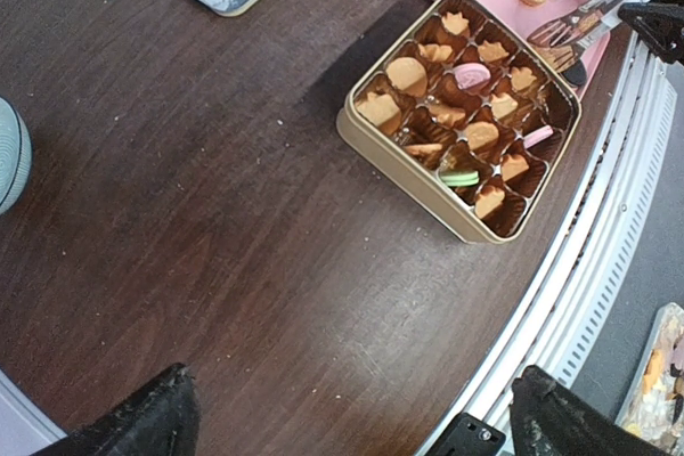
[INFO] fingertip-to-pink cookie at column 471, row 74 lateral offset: 11 centimetres right
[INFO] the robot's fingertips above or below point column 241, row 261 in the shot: below
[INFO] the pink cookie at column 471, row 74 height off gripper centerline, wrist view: 5 centimetres up
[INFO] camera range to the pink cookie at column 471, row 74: 33 centimetres
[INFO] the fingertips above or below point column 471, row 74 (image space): below
